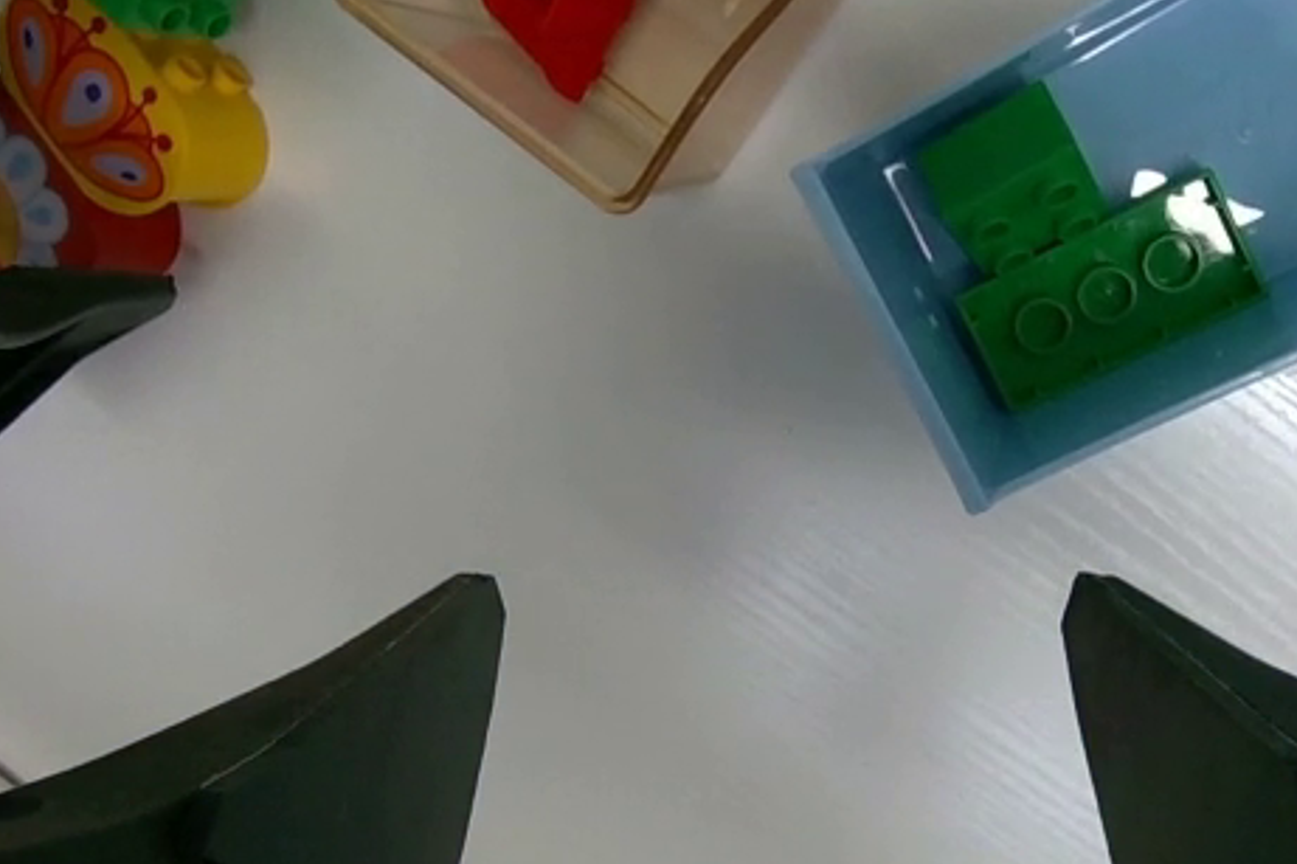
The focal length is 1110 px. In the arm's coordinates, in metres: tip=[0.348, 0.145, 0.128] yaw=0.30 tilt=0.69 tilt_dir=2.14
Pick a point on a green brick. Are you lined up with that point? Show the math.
Green brick: pixel (1154, 274)
Where the gripper would land if lowered straight down: (902, 411)
Gap right in the image ≈ 0.060 m
Gap up in the image ≈ 0.037 m
Image right, in the arm's axes = (cos(yaw), sin(yaw)) = (cos(0.30), sin(0.30)) = (0.955, 0.296)
Image up, in the arm's axes = (-sin(yaw), cos(yaw)) = (-0.296, 0.955)
Move = gap right × image right + gap up × image up = 0.060 × (0.955, 0.296) + 0.037 × (-0.296, 0.955) = (0.046, 0.053) m
Target = tip + move = (0.348, 0.145) + (0.046, 0.053) = (0.394, 0.198) m
Length of the move = √(0.046² + 0.053²) = 0.070 m
Lined up (within 0.02 m)? 0.070 ≥ 0.02, so no
